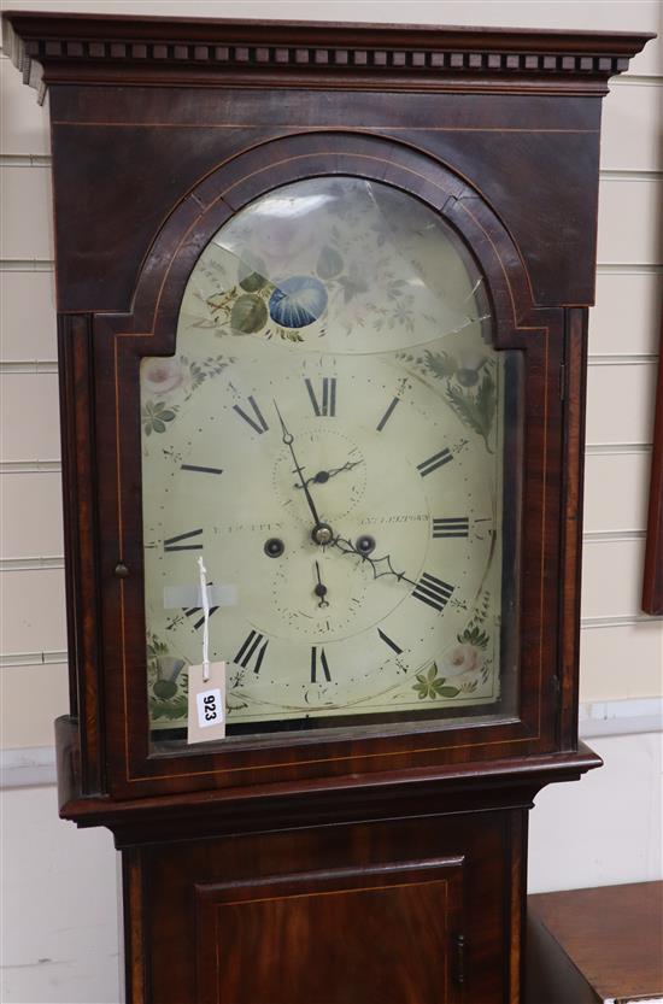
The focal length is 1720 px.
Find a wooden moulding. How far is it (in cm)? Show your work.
Position in the image: (311, 798)
Edge pixels: (60, 808), (600, 764)
Apparent span = √((600 − 60)² + (808 − 764)²) = 542 px
Physical span ≈ 46.8 cm
Depth = focal length × physical span / apparent span = 1720 × 46.8 / 542 = 148.5 cm
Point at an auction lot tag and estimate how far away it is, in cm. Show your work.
Position in the image: (206, 703)
Edge pixels: (204, 741), (209, 663)
Apparent span = √((209 − 204)² + (741 − 663)²) = 78 px
Physical span ≈ 6.6 cm
Depth = focal length × physical span / apparent span = 1720 × 6.6 / 78 = 145.5 cm
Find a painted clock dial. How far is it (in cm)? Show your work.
Position in the image: (329, 467)
Edge pixels: (320, 722), (339, 177)
Apparent span = √((339 − 320)² + (722 − 177)²) = 545 px
Physical span ≈ 46.6 cm
Depth = focal length × physical span / apparent span = 1720 × 46.6 / 545 = 147.1 cm
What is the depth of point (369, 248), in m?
1.45
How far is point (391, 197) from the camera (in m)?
1.44
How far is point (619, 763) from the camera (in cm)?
193.7
